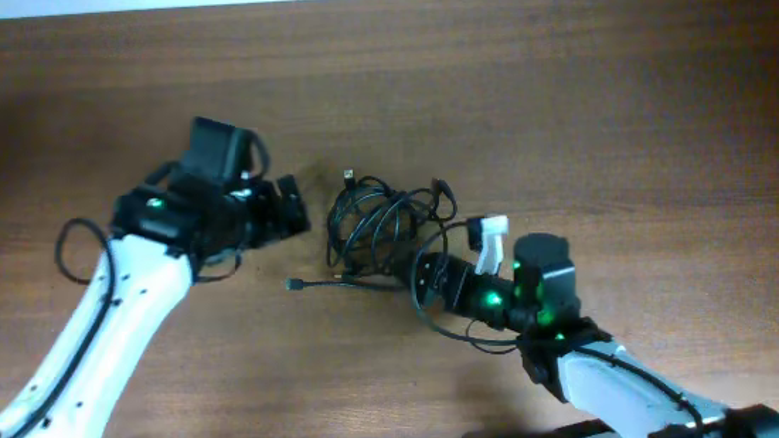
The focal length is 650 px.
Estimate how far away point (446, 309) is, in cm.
76.3
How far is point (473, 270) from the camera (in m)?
0.772
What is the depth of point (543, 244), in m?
0.701
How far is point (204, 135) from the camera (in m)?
0.574
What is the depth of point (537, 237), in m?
0.713
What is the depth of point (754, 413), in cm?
46.6
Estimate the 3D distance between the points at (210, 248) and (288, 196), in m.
0.179
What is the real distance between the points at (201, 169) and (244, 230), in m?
0.102
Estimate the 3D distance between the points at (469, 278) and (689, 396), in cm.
28.9
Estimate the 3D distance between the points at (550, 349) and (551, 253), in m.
0.102
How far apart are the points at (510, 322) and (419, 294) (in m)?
0.108
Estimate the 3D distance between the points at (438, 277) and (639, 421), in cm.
28.2
